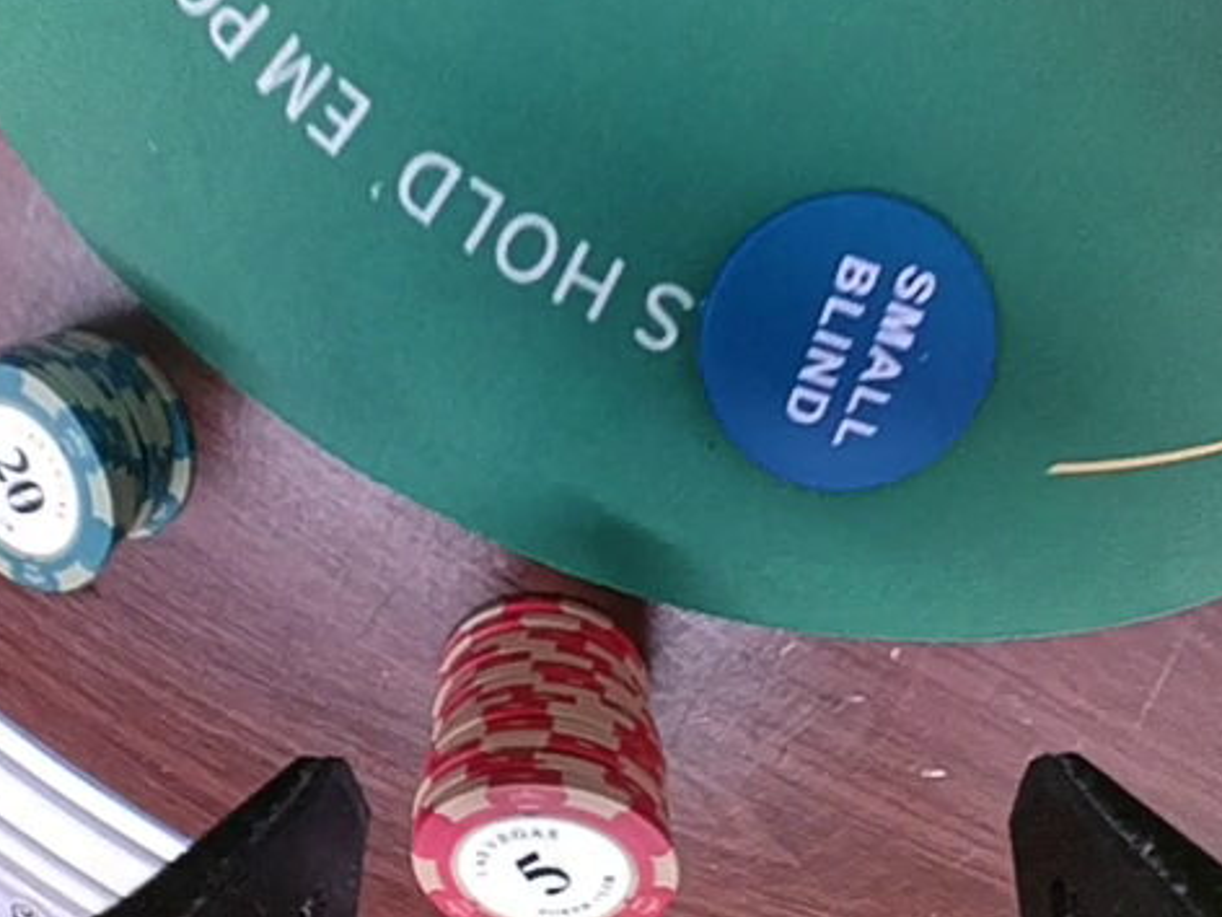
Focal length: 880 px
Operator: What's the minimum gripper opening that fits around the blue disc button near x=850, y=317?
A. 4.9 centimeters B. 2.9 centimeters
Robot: A.
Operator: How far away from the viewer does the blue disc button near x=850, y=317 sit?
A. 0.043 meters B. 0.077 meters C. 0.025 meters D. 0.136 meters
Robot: D.
